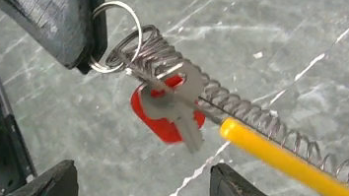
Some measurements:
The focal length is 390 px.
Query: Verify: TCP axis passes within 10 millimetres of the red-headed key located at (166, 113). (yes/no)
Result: No.
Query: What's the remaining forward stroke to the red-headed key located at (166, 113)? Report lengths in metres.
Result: 0.009 metres.
